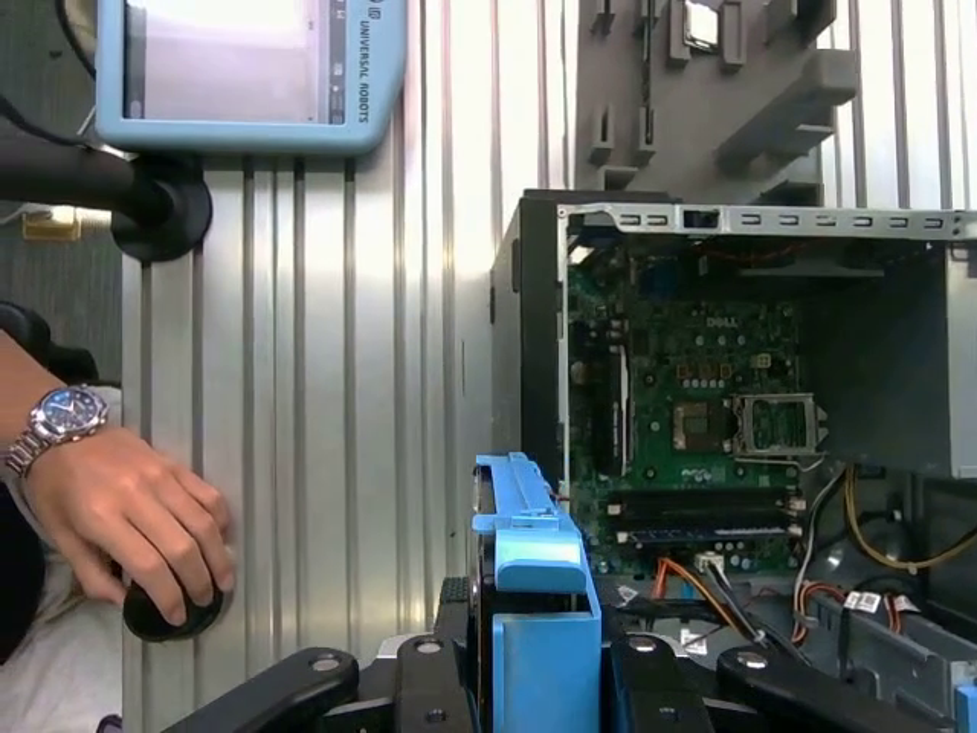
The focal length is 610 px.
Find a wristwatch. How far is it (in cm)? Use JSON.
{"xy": [54, 420], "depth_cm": 42.9}
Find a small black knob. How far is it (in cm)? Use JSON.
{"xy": [161, 613], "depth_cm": 41.6}
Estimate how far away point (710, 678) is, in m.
0.12
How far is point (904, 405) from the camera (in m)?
0.39
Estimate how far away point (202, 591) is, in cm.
42.3
